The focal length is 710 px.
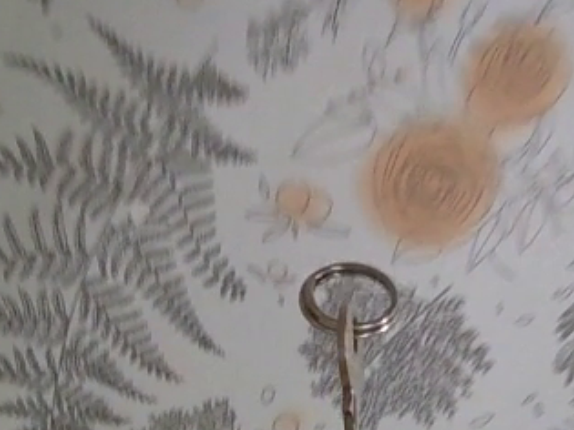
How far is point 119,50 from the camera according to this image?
0.216 meters

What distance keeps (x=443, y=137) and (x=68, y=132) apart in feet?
0.374

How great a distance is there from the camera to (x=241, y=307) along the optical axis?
23.4 cm

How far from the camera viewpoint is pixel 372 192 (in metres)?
0.220

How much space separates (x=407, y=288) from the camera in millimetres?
227

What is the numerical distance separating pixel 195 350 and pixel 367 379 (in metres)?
0.059

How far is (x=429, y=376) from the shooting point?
0.235 m

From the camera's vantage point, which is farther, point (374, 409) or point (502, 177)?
point (374, 409)

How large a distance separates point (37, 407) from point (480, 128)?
0.580 ft

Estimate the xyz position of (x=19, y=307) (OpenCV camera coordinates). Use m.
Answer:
(-0.089, 0.031, 0.241)

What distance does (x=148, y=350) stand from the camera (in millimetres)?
241

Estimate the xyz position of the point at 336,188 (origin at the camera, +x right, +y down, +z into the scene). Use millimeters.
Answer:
(16, -8, 221)

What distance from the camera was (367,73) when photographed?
212 mm

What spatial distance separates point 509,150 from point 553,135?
1.4 cm

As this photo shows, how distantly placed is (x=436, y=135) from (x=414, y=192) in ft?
0.061

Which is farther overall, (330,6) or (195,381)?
(195,381)

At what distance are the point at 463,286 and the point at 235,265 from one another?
7.4cm

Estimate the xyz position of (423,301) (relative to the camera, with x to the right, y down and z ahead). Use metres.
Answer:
(0.045, 0.028, 0.228)

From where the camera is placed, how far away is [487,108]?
0.691ft

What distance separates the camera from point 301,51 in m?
0.212

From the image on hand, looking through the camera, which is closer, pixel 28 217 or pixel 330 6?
pixel 330 6
